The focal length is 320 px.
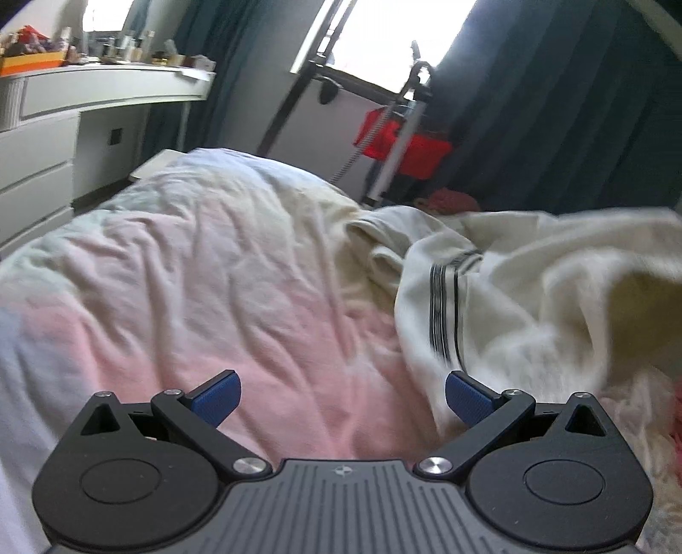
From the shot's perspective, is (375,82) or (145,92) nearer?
(145,92)

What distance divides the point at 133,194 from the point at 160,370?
0.973 feet

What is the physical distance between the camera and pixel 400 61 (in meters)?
1.326

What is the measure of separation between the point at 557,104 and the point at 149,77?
1.851 m

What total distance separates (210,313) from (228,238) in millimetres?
114

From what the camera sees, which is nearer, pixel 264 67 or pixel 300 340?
pixel 300 340

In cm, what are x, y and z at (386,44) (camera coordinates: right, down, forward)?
(23.9, -133.7, 129.2)

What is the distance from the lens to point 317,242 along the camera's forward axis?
0.424 metres

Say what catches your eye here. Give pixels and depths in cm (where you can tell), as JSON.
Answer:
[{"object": "garment", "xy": [533, 298]}, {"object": "bed", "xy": [191, 277], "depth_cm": 27.5}, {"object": "desk", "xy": [106, 90], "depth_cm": 67.7}]

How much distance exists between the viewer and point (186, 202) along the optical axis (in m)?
0.359

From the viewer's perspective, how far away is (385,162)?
3.382ft

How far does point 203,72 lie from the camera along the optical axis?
113.7cm

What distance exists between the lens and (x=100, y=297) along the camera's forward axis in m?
0.208

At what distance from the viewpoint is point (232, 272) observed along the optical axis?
0.306 metres

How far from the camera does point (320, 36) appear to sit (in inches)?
50.72

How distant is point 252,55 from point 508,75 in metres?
1.309

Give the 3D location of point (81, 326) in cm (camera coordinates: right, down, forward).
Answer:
(-19.4, 2.1, 18.1)

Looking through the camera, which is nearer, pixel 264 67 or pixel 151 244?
pixel 151 244
